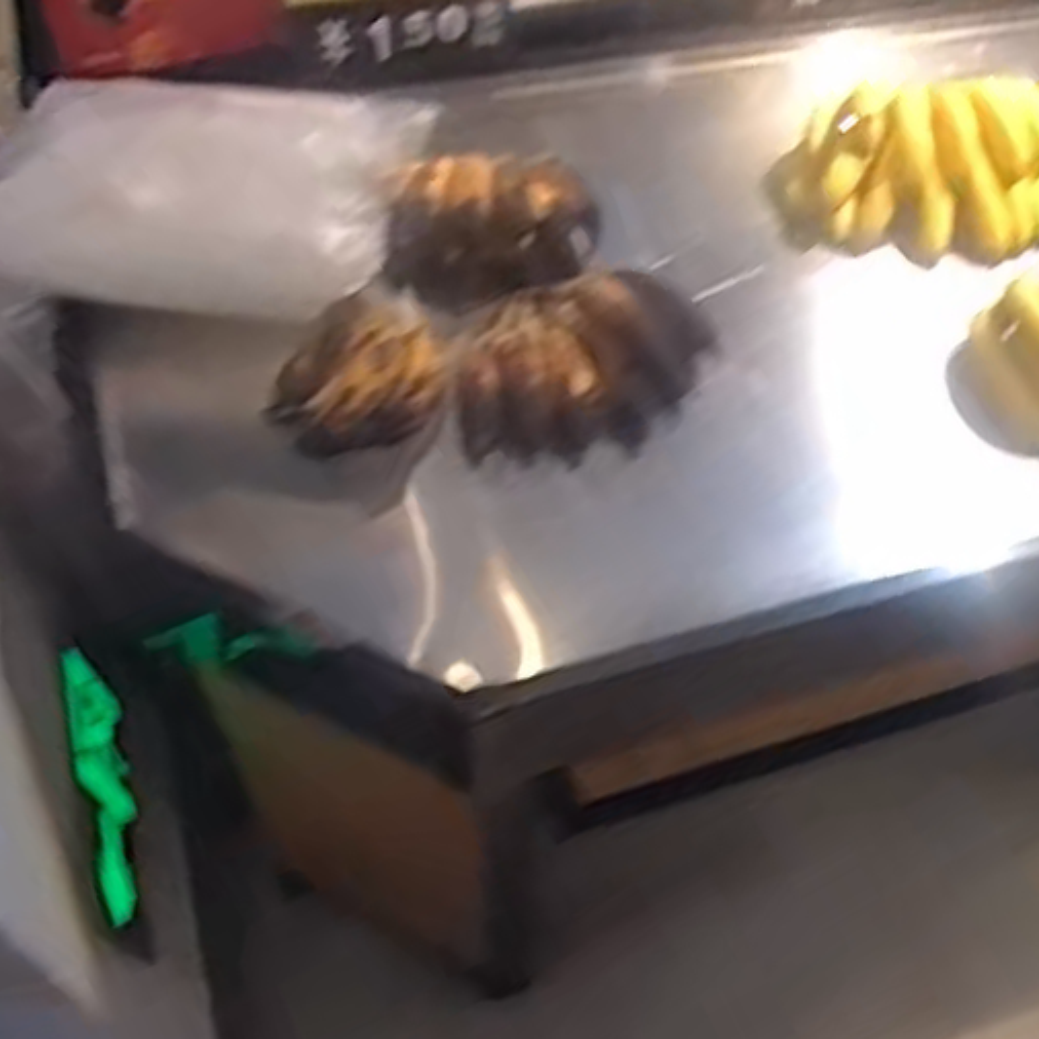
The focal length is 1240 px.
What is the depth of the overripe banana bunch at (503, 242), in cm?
108.7
